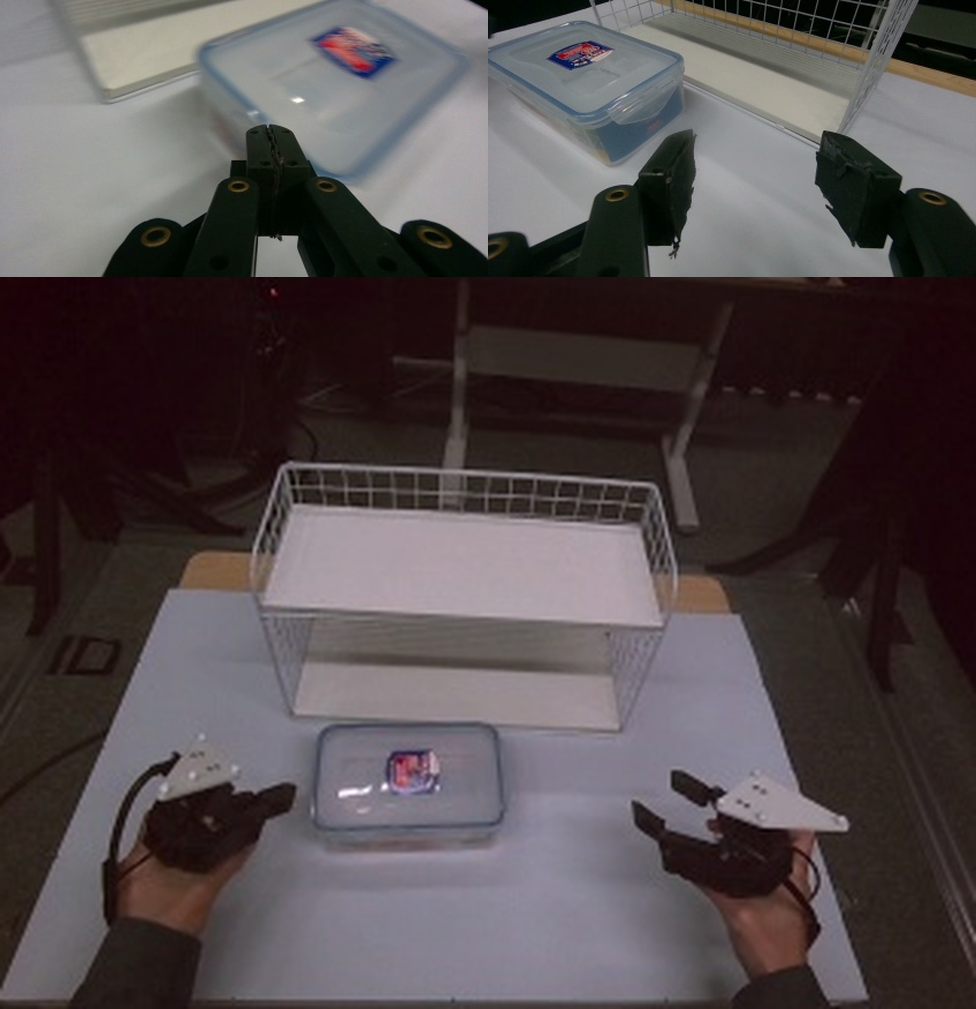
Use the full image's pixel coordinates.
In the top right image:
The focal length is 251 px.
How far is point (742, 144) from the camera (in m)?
0.263
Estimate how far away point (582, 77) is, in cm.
23.1
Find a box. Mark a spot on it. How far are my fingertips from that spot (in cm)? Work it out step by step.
Where the fingertips would meet: pixel (751, 152), depth ~ 11.2 cm
Box: pixel (586, 74), depth ~ 23.5 cm
Forward = object depth - fingertip depth = 23.5 - 11.2 = 12.3 cm
Right of the fingertips ~ -14.6 cm
Down from the fingertips ~ -6.7 cm
Straight-line distance = sqrt(forward**2 + right**2 + down**2) = sqrt(12.3**2 + (-14.6)**2 + (-6.7)**2) = 20.2 cm
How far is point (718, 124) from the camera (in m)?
0.286
